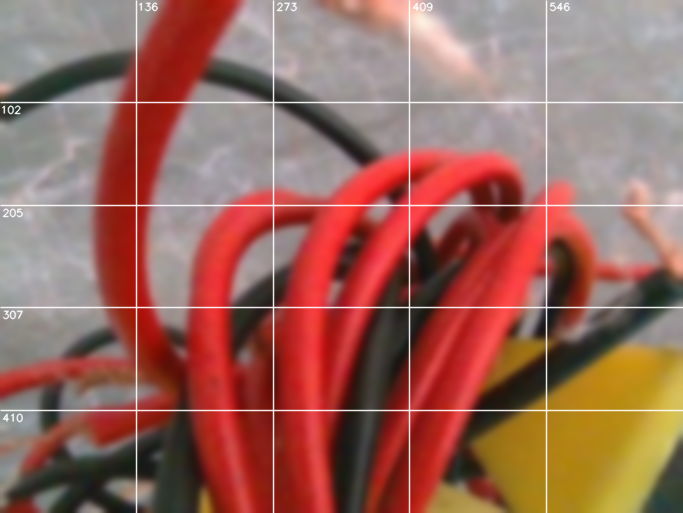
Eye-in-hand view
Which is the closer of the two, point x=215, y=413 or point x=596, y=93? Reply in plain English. Should be point x=215, y=413.
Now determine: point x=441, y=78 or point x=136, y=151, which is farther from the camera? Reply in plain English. It's point x=441, y=78.
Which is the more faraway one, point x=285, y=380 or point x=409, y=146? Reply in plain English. The more distant is point x=409, y=146.
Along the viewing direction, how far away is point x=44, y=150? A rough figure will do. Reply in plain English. Maybe 19 cm.
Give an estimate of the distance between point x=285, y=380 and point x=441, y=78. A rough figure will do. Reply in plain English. My estimate is 26 cm.
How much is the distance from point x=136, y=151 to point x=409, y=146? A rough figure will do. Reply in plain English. Around 23 cm, point to point.
